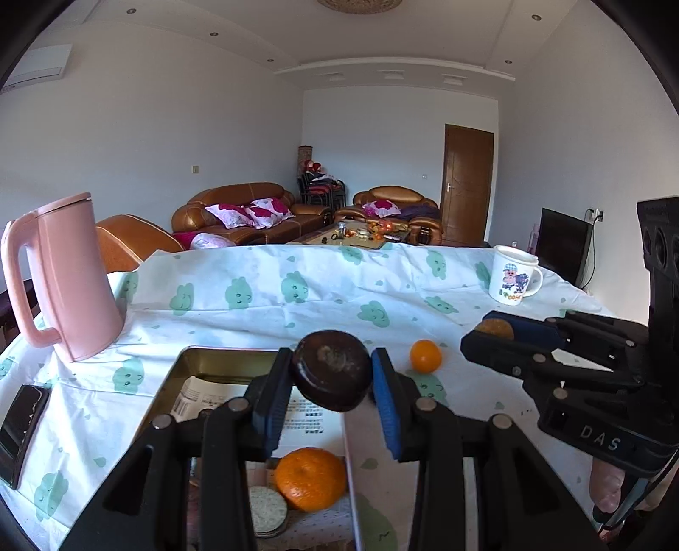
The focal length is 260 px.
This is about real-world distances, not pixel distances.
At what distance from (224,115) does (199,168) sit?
0.824 m

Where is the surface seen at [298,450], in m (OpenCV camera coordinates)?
(-0.022, 0.106, 0.147)

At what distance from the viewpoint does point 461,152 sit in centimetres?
349.4

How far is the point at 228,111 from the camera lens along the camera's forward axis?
99.54 inches

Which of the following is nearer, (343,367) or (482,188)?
(343,367)

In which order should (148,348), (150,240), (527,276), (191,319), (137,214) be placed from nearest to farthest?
(148,348) → (191,319) → (527,276) → (150,240) → (137,214)

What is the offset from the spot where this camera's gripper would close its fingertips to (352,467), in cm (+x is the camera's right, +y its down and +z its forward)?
(1.6, 10.1, 3.4)

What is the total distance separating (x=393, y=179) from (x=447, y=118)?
1.514 m

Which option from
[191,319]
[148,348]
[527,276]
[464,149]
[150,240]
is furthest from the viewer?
[464,149]

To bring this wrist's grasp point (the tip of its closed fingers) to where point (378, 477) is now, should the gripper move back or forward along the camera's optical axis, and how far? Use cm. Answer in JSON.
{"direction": "forward", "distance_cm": 2.4}

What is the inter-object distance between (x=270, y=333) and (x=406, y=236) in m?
2.238

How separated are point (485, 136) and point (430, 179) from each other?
4.398 ft

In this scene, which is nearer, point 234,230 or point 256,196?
point 234,230

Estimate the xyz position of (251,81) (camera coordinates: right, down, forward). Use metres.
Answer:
(-1.148, -2.973, 2.663)

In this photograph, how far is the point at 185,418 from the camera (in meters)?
0.183

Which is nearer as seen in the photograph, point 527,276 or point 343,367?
point 343,367

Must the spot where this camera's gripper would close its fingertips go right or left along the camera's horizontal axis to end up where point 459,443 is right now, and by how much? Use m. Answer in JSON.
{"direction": "right", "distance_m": 0.036}

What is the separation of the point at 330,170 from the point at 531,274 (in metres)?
4.497

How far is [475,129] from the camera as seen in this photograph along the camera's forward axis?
127.32 inches

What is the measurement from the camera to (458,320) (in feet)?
1.196

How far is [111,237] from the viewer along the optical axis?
0.902m

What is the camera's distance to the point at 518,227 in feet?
8.886

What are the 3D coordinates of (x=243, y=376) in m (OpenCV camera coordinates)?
(-0.089, 0.087, 0.241)

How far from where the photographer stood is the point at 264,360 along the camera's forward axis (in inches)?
9.08

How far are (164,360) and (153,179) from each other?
2568 mm

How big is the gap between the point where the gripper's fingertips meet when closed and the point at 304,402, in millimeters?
118

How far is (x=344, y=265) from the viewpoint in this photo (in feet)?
1.476
